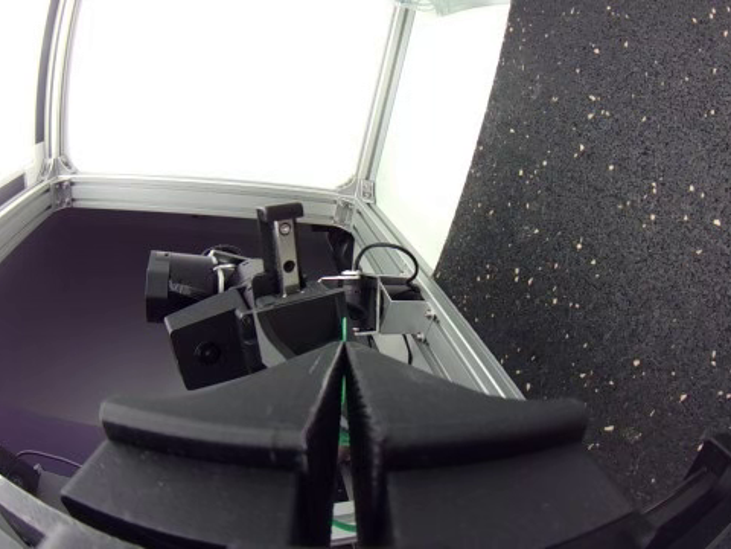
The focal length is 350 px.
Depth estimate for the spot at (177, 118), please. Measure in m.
It's 0.605 m away.
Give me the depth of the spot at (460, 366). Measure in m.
0.394 m, roughly.
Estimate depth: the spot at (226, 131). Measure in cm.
Its depth is about 65.8 cm.
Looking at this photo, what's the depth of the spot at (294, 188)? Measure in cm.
I'd say 74.0 cm.
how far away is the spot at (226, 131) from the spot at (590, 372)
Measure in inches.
Close to 29.6 in.
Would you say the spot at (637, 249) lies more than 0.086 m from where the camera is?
Yes
